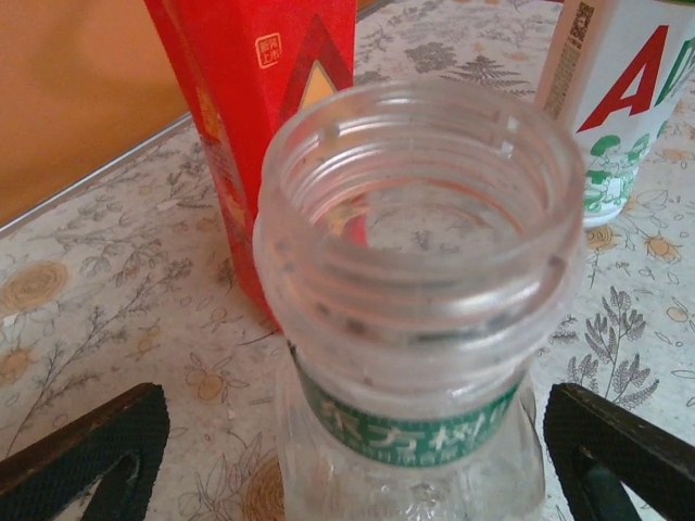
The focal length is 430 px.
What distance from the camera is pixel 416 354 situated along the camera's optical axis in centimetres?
20.1

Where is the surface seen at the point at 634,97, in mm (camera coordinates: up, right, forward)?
(74, 130, 191)

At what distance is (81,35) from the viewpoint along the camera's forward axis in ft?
1.053

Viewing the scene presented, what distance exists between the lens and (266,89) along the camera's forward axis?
12.1 cm

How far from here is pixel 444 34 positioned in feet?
1.544

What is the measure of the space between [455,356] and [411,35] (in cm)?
40.5

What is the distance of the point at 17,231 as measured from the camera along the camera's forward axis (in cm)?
28.7

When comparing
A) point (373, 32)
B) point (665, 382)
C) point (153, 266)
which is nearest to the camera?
point (665, 382)

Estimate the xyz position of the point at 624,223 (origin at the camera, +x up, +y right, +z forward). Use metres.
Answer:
(0.023, 0.171, 0.259)

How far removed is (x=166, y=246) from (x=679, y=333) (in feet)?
0.949

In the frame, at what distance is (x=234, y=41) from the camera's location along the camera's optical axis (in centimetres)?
10.9

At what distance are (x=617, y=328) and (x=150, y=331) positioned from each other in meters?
0.241

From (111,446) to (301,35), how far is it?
109mm

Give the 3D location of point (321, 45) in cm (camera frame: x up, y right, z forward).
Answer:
(6.3, -0.8, 12.4)

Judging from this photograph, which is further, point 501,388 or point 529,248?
point 529,248

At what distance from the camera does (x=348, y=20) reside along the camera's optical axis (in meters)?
0.126

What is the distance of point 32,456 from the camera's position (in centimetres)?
6.4

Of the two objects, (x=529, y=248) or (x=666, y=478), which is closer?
(x=666, y=478)

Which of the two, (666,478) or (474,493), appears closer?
(666,478)

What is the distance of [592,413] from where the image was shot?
79mm

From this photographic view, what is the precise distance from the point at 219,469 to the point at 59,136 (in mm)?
300

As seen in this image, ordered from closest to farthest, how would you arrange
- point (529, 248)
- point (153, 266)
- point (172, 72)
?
point (529, 248), point (153, 266), point (172, 72)

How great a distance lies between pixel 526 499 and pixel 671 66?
0.620ft
